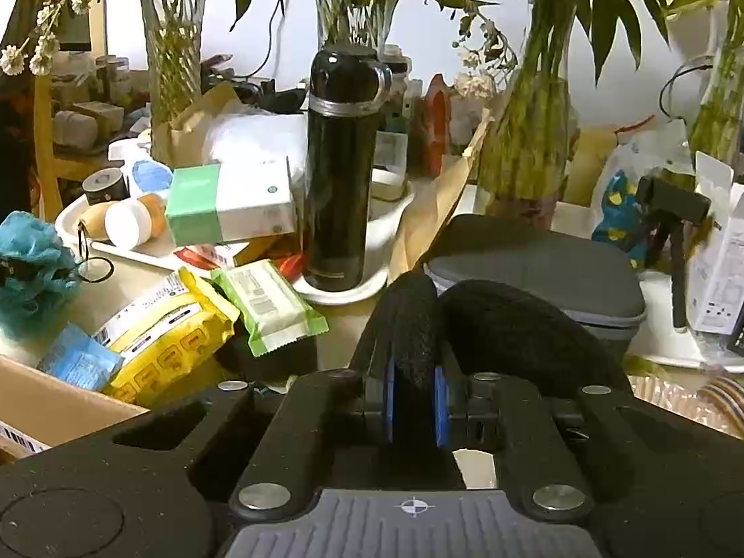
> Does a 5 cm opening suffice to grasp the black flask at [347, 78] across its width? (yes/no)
No
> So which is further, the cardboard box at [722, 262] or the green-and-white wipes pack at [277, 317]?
cardboard box
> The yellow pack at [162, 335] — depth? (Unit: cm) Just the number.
34.8
